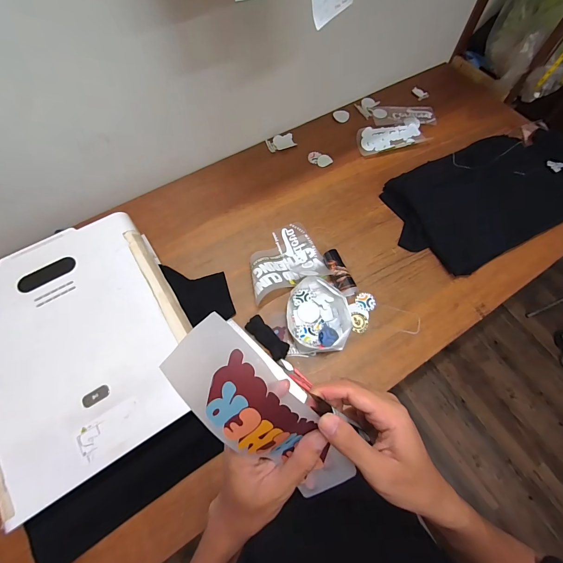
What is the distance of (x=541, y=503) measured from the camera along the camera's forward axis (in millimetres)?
1317

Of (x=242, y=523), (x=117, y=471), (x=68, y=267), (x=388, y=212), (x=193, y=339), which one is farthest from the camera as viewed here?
(x=388, y=212)

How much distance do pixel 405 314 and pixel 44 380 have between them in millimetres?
839

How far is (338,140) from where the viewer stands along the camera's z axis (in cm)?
110.8

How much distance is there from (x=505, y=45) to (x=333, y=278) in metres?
1.188

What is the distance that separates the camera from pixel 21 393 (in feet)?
1.796

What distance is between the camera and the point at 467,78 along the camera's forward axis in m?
1.284

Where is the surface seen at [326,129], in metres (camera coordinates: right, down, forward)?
(0.171, -0.583, 1.130)

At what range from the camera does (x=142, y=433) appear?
0.537 meters

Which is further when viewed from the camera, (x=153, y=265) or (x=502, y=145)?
(x=502, y=145)

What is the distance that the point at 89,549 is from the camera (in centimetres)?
57.4

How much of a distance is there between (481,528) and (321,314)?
0.561 metres

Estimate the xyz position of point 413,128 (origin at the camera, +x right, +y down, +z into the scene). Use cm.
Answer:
(50.6, -58.6, 113.3)

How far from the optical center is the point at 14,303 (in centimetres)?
61.6

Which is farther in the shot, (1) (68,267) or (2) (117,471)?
(1) (68,267)

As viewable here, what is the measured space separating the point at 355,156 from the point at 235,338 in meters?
1.035

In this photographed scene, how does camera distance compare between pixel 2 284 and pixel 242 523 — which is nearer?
pixel 242 523

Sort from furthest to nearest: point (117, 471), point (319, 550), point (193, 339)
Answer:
point (117, 471) > point (319, 550) > point (193, 339)

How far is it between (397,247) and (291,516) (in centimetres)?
75.4

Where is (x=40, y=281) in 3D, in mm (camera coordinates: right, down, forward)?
(-528, 1, 646)

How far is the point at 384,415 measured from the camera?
0.233 metres

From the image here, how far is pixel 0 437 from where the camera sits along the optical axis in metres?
0.521

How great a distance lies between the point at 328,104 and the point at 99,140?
0.824m
